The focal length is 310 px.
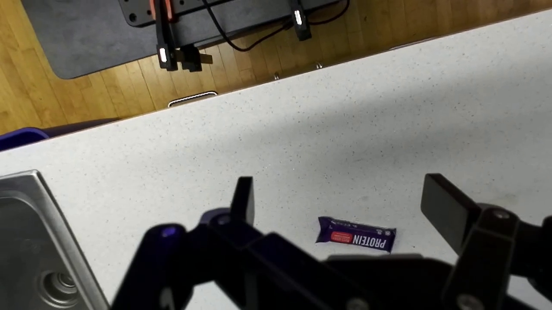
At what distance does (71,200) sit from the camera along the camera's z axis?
56.4 centimetres

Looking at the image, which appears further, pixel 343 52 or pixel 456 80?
pixel 343 52

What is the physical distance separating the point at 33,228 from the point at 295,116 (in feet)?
2.181

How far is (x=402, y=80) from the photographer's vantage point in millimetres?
486

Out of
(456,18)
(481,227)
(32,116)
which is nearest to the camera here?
(481,227)

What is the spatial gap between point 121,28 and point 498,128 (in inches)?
24.01

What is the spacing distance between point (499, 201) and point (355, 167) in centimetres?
25.7

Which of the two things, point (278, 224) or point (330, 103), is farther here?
point (278, 224)

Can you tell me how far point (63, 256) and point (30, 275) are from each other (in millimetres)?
280

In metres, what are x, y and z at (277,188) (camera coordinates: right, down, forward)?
(-0.002, 0.064, 0.545)

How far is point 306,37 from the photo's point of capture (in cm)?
48.1

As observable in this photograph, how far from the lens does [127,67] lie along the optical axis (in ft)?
4.423

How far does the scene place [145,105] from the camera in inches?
55.05

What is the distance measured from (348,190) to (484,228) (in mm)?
445

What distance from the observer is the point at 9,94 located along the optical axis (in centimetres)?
140.3

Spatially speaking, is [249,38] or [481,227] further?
[249,38]

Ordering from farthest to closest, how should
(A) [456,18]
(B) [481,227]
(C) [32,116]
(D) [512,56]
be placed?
(C) [32,116] → (A) [456,18] → (D) [512,56] → (B) [481,227]

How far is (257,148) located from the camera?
52.5cm

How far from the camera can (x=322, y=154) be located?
0.525 meters

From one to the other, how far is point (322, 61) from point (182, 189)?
955 millimetres

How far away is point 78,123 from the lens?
53.74 inches

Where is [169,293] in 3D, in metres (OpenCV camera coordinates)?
(-0.030, 0.039, 0.085)

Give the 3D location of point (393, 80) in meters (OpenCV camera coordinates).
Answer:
(0.176, -0.109, 0.486)
